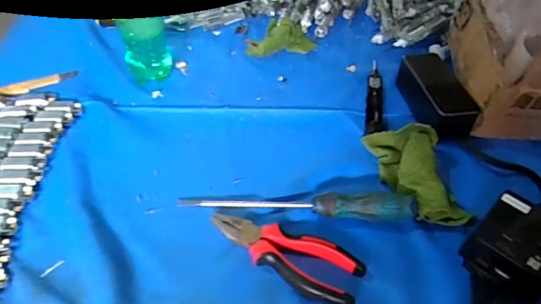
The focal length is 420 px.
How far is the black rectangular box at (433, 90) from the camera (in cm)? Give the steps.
Edges: (409, 55), (462, 136)
Physical span across the line of sight ≈ 13.0 cm
Span in the image = sqrt((462 - 409)^2 + (136 - 55)^2) = 97 px
Distance from the camera = focal length * physical span / span in the image = 420 * 13.0 / 97 = 56.3 cm
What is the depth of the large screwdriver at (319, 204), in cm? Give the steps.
Edges: (178, 204), (414, 204)
Physical span across the line of sight ≈ 24.8 cm
Span in the image = 414 - 178 = 236 px
Distance from the camera = focal length * physical span / span in the image = 420 * 24.8 / 236 = 44.1 cm
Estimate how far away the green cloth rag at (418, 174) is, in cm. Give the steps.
Edges: (409, 123), (457, 226)
Physical span across the line of sight ≈ 12.9 cm
Span in the image = sqrt((457 - 409)^2 + (226 - 123)^2) = 114 px
Distance from the camera = focal length * physical span / span in the image = 420 * 12.9 / 114 = 47.5 cm
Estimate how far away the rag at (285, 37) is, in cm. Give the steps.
Edges: (245, 50), (316, 44)
Physical span across the line of sight ≈ 11.6 cm
Span in the image = sqrt((316 - 245)^2 + (50 - 44)^2) = 71 px
Distance from the camera = focal length * physical span / span in the image = 420 * 11.6 / 71 = 68.6 cm
